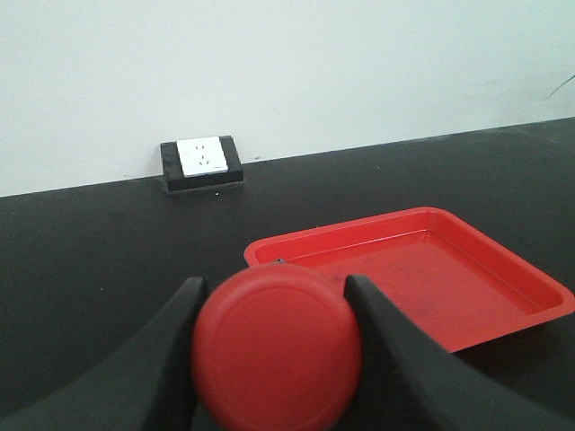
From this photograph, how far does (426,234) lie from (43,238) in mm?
590

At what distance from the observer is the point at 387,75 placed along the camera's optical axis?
3.258 ft

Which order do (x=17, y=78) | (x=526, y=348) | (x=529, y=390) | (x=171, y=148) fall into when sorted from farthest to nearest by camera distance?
(x=171, y=148) > (x=17, y=78) > (x=526, y=348) > (x=529, y=390)

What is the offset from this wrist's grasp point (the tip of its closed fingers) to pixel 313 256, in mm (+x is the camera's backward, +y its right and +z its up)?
(-506, 47, -56)

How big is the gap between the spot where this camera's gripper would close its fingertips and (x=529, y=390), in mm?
418

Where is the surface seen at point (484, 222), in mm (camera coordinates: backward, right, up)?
(-719, 330, -42)

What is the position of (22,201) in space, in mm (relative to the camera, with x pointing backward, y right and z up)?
(-805, -466, -10)

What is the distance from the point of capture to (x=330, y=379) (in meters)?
0.072

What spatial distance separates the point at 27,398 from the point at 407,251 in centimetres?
48.8

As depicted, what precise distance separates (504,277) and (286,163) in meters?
0.502

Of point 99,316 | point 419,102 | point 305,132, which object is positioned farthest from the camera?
point 419,102

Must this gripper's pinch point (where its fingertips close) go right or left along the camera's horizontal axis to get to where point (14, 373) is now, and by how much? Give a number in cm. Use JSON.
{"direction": "left", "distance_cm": 26.9}

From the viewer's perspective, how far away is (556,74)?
3.828ft

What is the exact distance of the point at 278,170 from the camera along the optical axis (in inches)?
36.35

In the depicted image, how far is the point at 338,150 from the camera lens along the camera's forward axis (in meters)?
1.026

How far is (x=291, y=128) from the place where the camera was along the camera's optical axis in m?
0.967

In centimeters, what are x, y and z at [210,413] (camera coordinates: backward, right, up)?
(-9.4, -1.5, -4.6)

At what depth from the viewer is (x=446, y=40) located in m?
1.007

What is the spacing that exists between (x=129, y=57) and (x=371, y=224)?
1.693ft

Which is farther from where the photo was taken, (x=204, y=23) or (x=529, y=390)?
(x=204, y=23)

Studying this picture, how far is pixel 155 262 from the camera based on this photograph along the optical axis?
62.5 cm

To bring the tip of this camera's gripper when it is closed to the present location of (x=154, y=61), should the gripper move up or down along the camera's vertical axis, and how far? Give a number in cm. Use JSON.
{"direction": "up", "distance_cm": 27.6}

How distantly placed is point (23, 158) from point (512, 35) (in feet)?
3.591

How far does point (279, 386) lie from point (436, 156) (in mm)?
973

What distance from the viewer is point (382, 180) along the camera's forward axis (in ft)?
2.871

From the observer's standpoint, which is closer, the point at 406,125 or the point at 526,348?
the point at 526,348
